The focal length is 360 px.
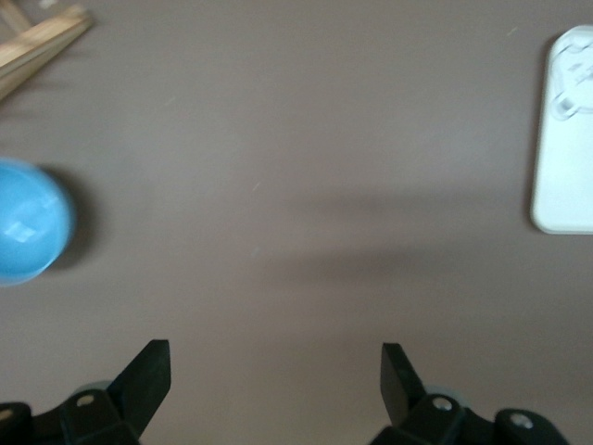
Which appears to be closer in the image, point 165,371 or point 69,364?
point 165,371

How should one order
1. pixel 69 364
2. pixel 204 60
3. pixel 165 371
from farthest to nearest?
pixel 69 364 > pixel 204 60 > pixel 165 371

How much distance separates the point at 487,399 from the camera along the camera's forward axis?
0.530m

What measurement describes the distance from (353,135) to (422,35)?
6.09 inches

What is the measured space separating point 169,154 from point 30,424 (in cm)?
39.5

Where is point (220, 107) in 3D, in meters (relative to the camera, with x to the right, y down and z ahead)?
(-0.099, -0.150, 0.451)

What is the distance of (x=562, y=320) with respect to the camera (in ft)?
1.720

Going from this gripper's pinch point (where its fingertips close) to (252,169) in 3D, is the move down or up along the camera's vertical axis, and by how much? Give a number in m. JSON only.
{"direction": "up", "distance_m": 0.136}

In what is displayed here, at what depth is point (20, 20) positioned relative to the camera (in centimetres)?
42.1

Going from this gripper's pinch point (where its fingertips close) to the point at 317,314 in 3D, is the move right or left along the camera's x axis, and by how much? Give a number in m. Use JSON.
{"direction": "right", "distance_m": 0.035}

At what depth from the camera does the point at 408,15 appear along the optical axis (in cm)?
45.4

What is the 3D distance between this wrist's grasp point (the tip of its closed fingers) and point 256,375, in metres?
0.368

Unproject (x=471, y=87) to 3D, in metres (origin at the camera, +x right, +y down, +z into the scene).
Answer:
(0.227, -0.184, 0.472)

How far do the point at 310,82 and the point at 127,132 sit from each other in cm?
23.9

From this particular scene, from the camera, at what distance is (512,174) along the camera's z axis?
49.1cm

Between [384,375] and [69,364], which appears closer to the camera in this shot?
[384,375]

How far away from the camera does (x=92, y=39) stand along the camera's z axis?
43.0 centimetres

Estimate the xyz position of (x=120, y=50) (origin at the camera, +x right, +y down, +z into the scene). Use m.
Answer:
(-0.218, -0.215, 0.434)

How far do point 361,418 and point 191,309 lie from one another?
29.2 centimetres

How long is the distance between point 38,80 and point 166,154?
6.77 inches

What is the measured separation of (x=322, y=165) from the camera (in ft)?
1.541

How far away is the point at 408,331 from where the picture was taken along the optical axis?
1.664 ft

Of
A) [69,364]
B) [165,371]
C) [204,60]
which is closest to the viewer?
[165,371]

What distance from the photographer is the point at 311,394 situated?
0.508 m

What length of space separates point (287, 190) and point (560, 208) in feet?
1.249

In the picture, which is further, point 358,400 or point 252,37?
point 358,400

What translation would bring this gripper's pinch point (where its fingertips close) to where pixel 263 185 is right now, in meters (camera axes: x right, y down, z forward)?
(-0.036, -0.115, 0.303)
